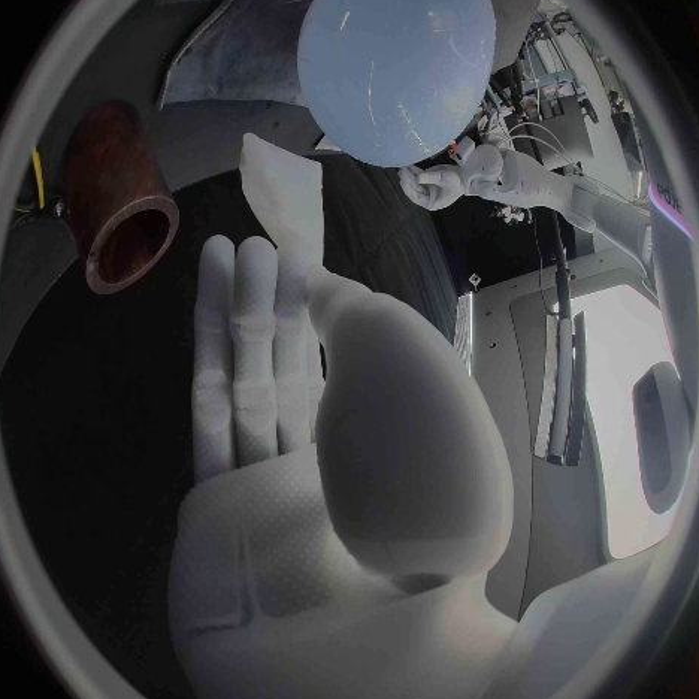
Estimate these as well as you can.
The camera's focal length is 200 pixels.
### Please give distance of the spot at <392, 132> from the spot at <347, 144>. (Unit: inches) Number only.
1.8

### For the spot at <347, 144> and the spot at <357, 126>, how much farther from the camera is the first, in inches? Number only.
1.0

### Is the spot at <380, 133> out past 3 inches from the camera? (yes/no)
Yes.

